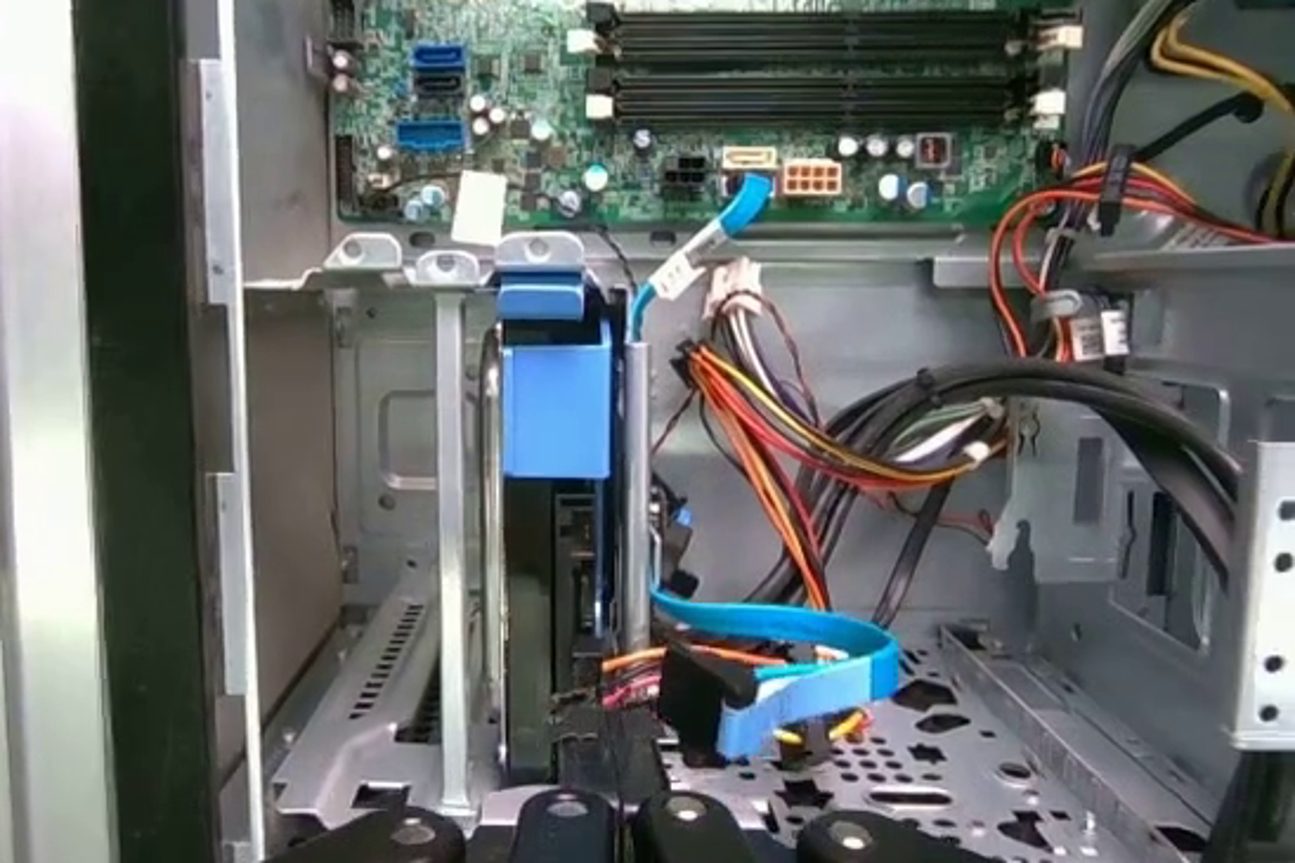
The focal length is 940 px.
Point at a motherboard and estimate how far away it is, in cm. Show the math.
Location: (620, 10)
Edge pixels: (329, 17), (1069, 17)
Apparent size = 1069 - 329 = 740 px
Actual size ~ 24.1 cm
Depth = focal length * actual size / apparent size = 940 * 24.1 / 740 = 30.6 cm
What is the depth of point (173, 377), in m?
0.173
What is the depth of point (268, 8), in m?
0.269
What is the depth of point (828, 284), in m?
0.332
